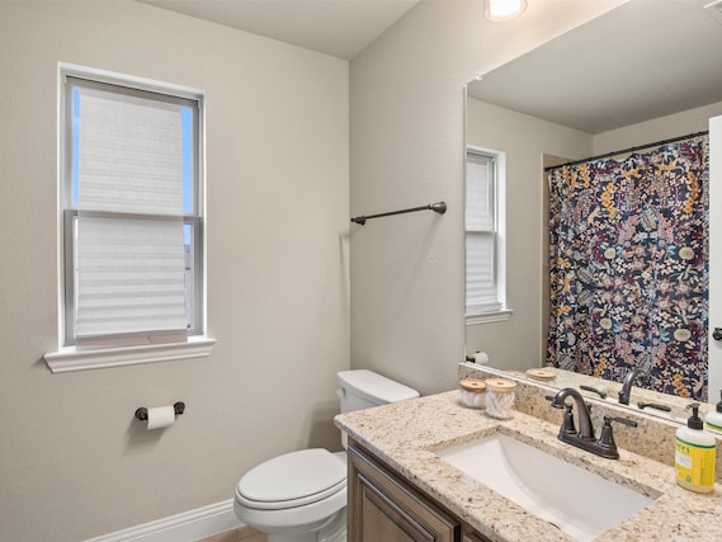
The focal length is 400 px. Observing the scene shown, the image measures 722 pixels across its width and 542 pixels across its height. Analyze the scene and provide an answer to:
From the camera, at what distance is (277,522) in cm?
146

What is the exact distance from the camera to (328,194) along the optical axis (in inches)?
91.4

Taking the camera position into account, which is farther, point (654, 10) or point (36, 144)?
point (36, 144)

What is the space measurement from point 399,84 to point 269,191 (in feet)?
2.78

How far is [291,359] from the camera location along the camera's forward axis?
2.22m

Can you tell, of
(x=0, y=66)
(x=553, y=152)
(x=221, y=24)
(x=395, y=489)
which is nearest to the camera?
(x=395, y=489)

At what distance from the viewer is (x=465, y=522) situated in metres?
0.87

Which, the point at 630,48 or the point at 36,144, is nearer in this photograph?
the point at 630,48

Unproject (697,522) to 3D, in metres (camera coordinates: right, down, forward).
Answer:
(0.64, 0.48, 0.77)

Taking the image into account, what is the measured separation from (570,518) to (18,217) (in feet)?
7.18

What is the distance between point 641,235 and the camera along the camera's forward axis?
3.55 ft

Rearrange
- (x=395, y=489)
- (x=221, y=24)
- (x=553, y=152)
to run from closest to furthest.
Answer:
(x=395, y=489)
(x=553, y=152)
(x=221, y=24)

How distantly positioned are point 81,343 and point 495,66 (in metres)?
2.04

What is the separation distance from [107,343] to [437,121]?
1.76 meters

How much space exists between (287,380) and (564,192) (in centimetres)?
164

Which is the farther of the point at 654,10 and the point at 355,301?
the point at 355,301

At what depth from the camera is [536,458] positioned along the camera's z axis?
1.14m

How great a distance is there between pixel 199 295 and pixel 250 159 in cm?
75

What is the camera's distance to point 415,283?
1.88m

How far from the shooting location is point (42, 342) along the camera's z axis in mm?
1661

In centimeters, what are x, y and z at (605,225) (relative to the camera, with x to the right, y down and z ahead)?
(71, -13, 117)

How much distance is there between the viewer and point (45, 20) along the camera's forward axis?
5.38 feet

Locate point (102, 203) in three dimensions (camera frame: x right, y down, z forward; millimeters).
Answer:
(-1190, -309, 1827)
